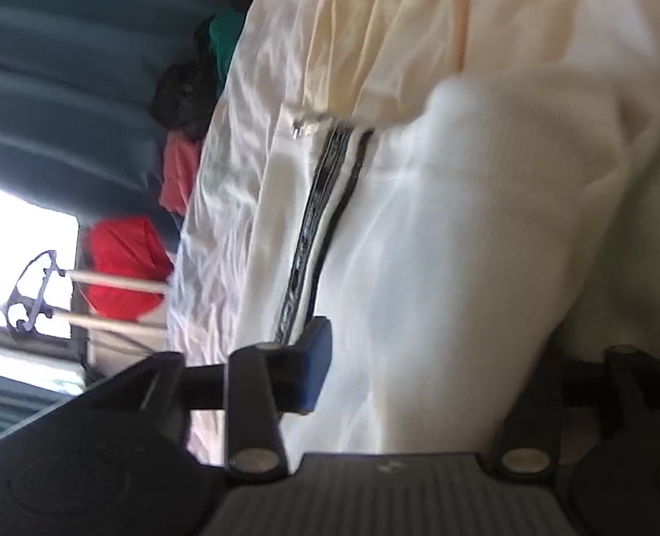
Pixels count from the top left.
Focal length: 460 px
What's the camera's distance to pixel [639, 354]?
Around 3.0 in
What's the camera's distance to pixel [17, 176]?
Around 52.4 in
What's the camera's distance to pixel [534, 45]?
Around 5.9 in
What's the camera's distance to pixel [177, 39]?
Around 53.6 in
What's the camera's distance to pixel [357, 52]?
Around 11.2 in
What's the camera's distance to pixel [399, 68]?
Around 9.3 in
